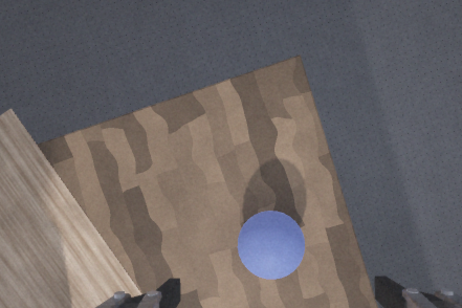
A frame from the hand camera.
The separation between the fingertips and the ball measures 9.8 cm.
